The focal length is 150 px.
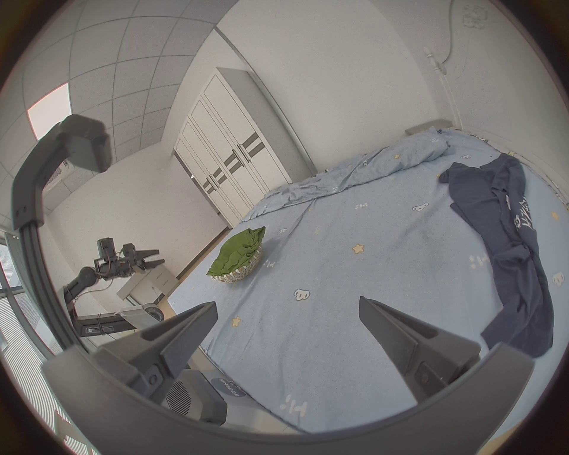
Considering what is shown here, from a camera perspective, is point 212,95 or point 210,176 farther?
point 210,176

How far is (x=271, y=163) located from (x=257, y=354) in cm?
158.9

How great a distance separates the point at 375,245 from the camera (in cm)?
37.9

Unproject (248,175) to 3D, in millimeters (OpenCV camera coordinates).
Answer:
(-436, -643, 1786)

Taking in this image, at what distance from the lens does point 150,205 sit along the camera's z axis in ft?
8.443

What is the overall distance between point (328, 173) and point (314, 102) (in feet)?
3.412

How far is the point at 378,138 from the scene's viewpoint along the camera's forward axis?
129.7 centimetres

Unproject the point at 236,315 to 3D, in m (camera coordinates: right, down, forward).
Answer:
(-0.155, 0.283, 0.447)

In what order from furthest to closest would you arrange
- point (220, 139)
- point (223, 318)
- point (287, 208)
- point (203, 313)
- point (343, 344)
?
point (220, 139)
point (287, 208)
point (223, 318)
point (343, 344)
point (203, 313)

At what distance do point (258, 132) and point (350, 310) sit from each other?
5.281 feet

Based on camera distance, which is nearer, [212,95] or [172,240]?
[212,95]

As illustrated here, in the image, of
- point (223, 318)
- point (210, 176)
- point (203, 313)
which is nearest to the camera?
point (203, 313)

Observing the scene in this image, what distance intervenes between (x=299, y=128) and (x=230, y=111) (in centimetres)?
81.0

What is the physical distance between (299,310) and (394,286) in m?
0.223

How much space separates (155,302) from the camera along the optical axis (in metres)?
2.414

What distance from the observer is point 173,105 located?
6.769 ft

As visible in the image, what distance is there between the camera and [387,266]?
308mm

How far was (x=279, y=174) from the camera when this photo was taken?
1.592 m

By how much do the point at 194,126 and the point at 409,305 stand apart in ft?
8.122

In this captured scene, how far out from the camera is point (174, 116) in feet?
7.326

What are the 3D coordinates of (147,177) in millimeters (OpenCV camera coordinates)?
(-2967, -1099, 2562)

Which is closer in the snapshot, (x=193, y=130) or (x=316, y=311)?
(x=316, y=311)

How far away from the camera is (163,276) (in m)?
2.528
